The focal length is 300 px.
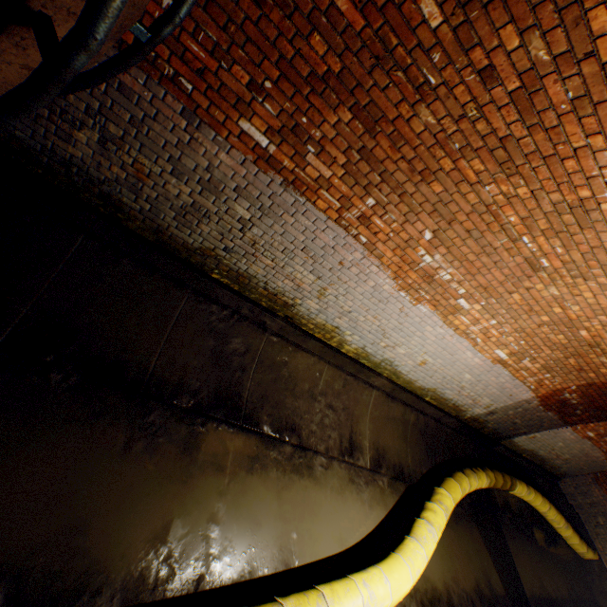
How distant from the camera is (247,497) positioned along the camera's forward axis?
353cm

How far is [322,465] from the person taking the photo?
4.54 m

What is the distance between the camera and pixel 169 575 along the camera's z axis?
8.90 feet

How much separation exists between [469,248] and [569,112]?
1609mm

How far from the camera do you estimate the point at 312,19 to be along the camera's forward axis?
80.9 inches

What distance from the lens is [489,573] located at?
19.6 feet

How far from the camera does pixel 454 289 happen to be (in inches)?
158

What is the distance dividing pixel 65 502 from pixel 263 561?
2074mm

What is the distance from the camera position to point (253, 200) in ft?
10.5

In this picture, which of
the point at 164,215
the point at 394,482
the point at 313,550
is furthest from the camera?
the point at 394,482

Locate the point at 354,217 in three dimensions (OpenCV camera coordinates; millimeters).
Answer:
(550, -930, 3289)

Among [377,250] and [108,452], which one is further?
[377,250]

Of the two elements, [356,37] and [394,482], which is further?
[394,482]

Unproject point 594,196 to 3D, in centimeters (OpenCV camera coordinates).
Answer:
(234, -86, 244)

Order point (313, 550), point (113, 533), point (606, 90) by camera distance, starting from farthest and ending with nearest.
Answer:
point (313, 550)
point (113, 533)
point (606, 90)

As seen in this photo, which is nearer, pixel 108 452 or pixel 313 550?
pixel 108 452

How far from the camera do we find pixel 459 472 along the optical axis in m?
5.84

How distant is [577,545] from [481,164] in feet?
39.6

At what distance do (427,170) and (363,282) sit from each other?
1.57 metres

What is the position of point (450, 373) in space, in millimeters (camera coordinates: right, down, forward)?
(2720, 1286, 5598)

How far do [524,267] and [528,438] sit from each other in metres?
6.65

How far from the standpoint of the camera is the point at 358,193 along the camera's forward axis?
3076mm

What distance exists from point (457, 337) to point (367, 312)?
1591 mm
